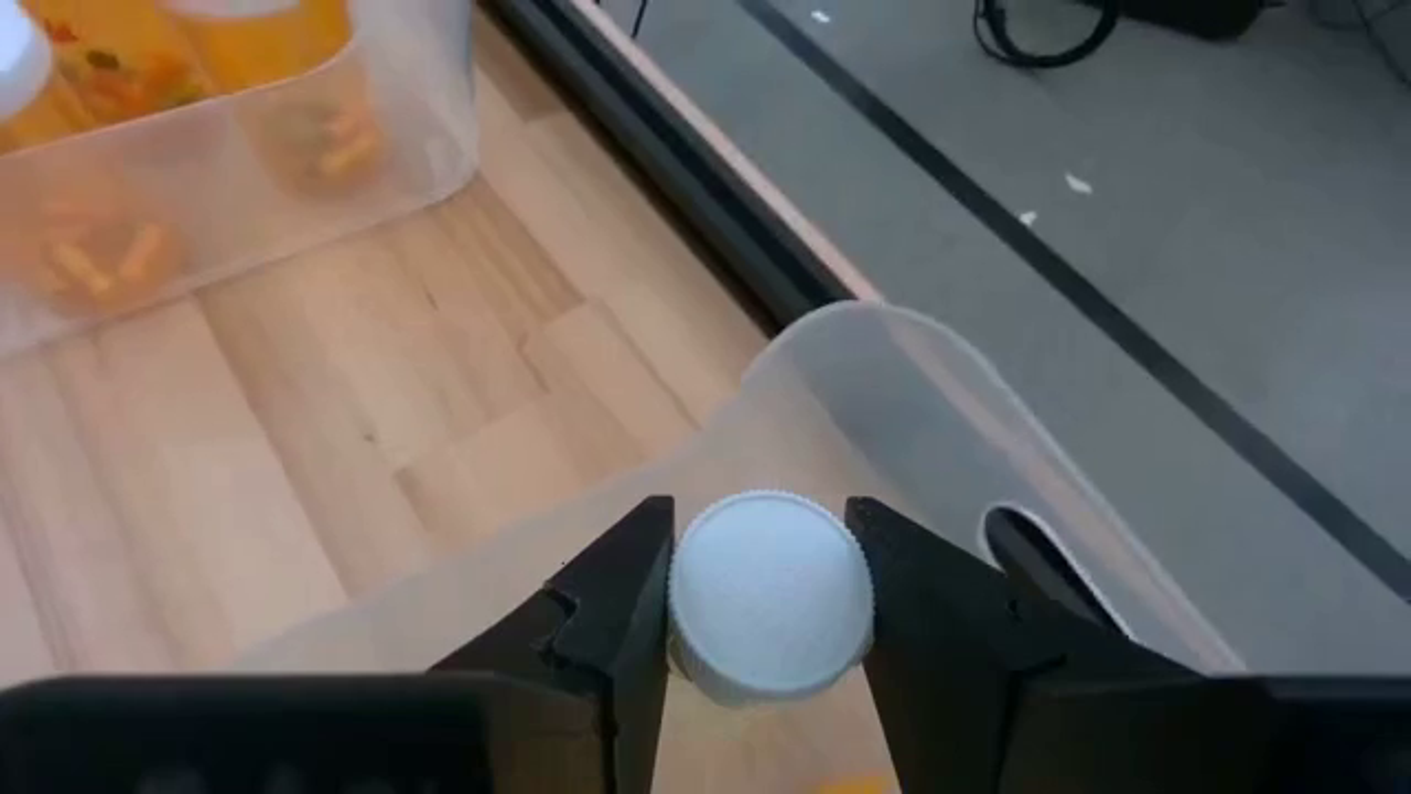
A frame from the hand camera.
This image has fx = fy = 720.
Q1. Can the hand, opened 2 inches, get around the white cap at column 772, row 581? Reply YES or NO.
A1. YES

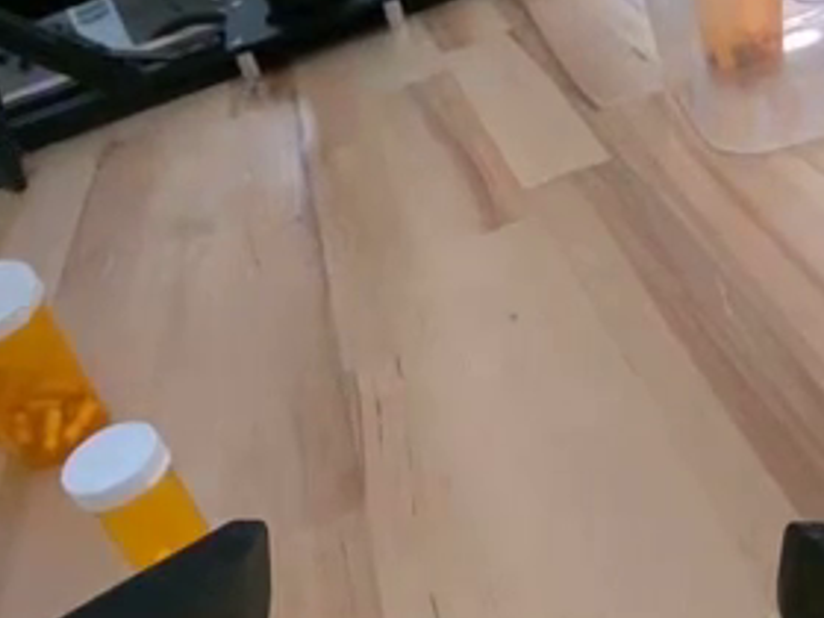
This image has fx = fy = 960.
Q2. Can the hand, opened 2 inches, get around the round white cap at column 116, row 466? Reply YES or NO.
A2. YES

